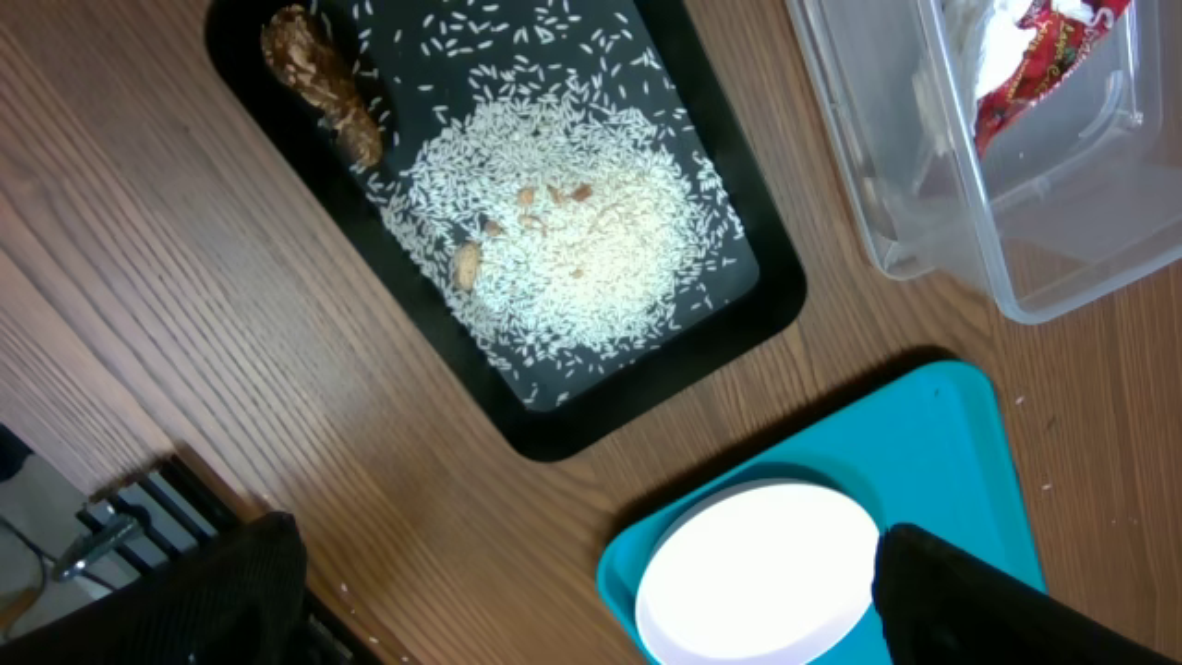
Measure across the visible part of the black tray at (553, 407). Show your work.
Actual size ≈ 19.9 cm
Edges: (356, 249), (700, 46)
Apparent size = √((700 - 356)² + (249 - 46)²) = 399 px
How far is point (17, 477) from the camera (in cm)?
33.0
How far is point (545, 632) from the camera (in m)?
0.442
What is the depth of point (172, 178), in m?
0.288
